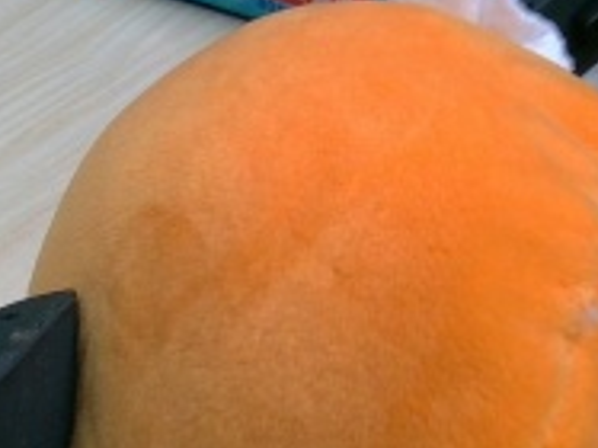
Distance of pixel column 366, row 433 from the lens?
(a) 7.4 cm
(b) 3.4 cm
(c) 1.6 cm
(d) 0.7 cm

a

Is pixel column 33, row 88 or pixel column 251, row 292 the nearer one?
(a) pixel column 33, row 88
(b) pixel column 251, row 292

b

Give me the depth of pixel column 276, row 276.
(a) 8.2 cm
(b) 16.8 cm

a

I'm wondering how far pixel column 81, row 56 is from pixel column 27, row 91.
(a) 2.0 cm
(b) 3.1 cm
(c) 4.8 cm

b

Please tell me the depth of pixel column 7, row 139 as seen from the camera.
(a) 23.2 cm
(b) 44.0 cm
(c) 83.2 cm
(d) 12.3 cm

a

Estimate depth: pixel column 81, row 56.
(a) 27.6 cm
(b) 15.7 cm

a

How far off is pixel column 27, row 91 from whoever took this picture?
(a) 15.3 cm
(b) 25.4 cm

b

